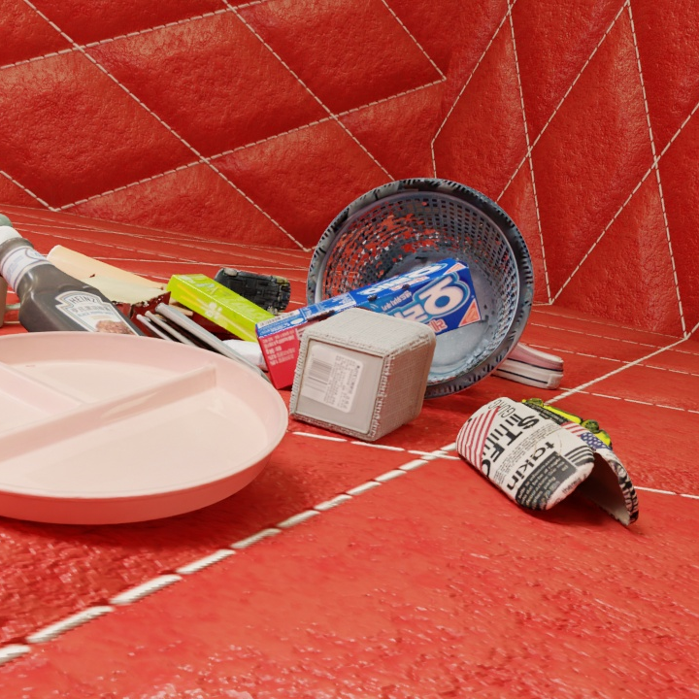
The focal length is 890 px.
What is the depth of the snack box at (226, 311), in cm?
102.7
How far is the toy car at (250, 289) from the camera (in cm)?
113.3
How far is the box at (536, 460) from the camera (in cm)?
65.6
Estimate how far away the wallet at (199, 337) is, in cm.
69.1
